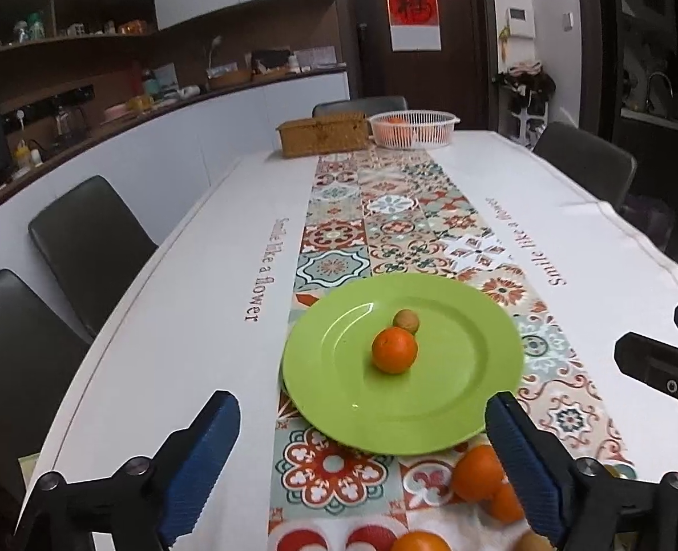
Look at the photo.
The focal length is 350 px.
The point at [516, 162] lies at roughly 30 inches from the camera.
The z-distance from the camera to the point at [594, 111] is 53 inches.
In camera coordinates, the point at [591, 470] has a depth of 2 inches.
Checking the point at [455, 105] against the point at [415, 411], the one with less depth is the point at [415, 411].
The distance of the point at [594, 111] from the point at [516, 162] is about 49 inches.
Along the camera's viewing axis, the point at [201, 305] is 17 inches out.
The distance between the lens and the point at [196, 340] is 15 inches.
